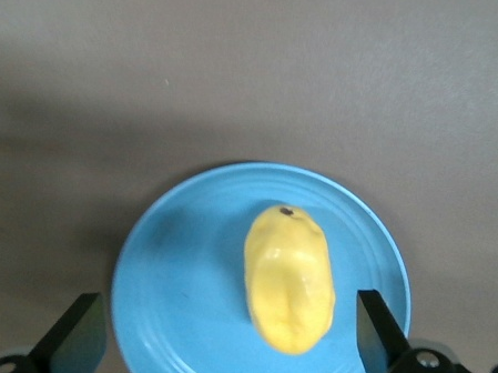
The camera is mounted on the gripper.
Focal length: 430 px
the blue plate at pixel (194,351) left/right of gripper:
left
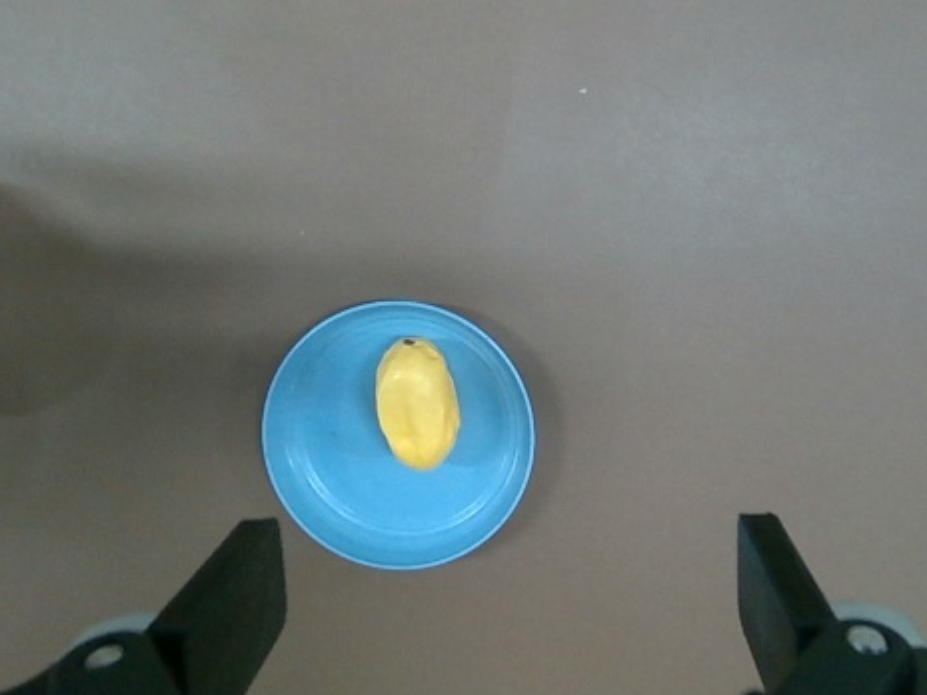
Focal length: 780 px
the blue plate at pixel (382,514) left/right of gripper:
left
